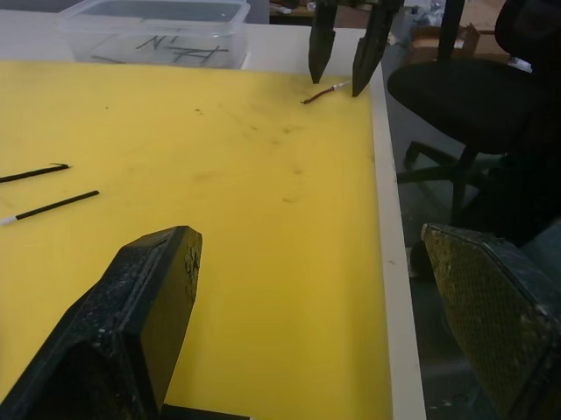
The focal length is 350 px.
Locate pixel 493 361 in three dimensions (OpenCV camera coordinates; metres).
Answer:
(0.042, 0.031, 0.069)

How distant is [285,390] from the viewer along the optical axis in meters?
0.141

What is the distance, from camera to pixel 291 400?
5.44 inches

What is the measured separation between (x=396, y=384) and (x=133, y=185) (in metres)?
0.194

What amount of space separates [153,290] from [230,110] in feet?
0.875

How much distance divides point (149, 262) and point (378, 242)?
15.4 cm

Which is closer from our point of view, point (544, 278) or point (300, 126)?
point (544, 278)

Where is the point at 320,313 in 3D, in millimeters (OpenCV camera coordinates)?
(18, 51, 166)

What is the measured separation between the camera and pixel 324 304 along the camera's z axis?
17.0 cm

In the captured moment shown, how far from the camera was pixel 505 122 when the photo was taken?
32.97 inches

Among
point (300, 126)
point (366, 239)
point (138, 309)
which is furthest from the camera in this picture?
point (300, 126)

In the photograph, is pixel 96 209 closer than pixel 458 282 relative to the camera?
No

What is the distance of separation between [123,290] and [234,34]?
388mm

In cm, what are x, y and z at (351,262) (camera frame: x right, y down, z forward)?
(3.7, 2.9, 18.9)

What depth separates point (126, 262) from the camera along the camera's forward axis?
7.2cm

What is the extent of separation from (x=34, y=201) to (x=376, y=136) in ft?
0.824

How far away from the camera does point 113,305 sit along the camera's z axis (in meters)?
0.061

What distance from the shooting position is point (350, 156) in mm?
262

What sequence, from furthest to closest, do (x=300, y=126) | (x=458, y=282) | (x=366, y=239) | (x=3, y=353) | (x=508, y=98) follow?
(x=508, y=98) > (x=300, y=126) > (x=366, y=239) > (x=3, y=353) > (x=458, y=282)

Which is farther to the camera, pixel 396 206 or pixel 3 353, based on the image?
pixel 396 206

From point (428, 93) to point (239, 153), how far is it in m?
0.842

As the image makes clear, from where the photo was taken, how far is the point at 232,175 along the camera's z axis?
0.242 meters

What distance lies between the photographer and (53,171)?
24.1cm
